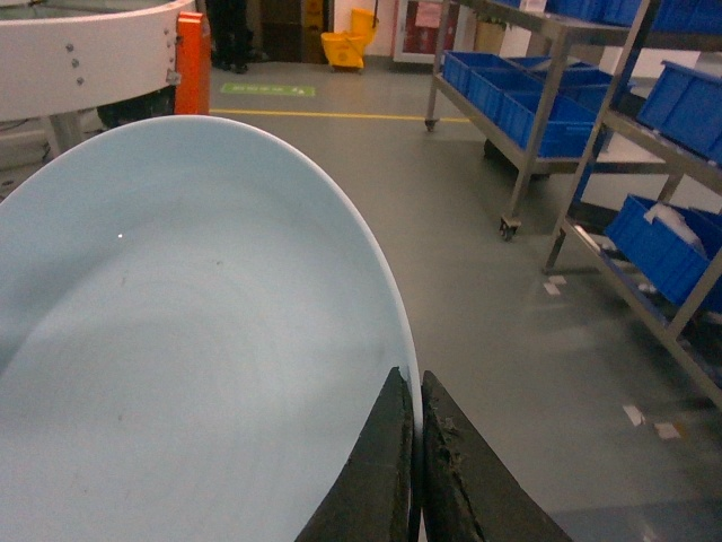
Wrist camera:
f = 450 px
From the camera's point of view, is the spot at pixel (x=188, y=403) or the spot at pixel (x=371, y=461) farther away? the spot at pixel (x=188, y=403)
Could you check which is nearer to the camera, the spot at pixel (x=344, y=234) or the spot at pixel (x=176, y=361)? the spot at pixel (x=344, y=234)
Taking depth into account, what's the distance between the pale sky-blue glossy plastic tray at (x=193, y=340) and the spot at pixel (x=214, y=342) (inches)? 0.3 in
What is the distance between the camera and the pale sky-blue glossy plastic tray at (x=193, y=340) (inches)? 5.3 in
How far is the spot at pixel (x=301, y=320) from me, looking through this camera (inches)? 4.9 in
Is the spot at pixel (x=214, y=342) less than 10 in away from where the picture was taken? yes
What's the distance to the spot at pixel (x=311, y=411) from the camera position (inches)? 4.5 in
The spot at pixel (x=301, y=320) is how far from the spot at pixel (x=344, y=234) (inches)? 1.1 in
